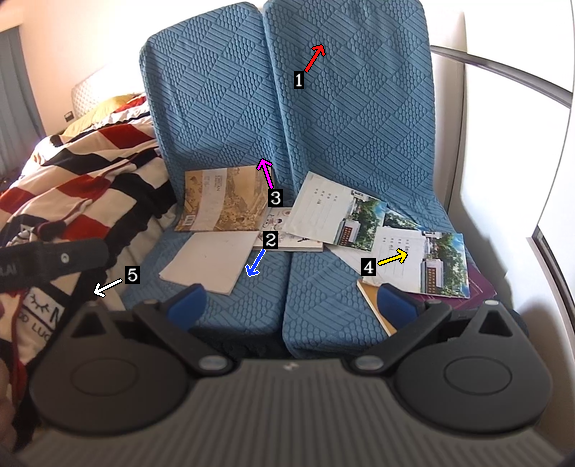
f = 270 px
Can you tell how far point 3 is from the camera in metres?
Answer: 0.618 meters.
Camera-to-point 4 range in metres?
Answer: About 0.470 meters.
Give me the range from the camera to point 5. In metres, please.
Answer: Around 0.444 meters.
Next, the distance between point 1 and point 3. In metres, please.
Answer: They're about 0.299 meters apart.
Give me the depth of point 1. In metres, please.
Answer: I'd say 0.452 meters.
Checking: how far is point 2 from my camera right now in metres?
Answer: Close to 0.502 meters.
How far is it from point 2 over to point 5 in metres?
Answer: Roughly 0.350 meters in a straight line.
